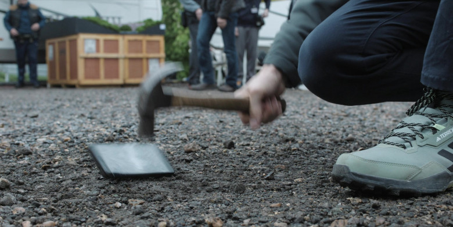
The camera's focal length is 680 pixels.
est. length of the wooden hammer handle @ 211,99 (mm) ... 254
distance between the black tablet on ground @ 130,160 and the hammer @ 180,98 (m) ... 0.233
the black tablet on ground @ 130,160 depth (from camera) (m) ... 1.544
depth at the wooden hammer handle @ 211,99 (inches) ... 55.1
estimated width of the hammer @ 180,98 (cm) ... 15.9
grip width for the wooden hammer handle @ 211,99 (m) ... 0.034
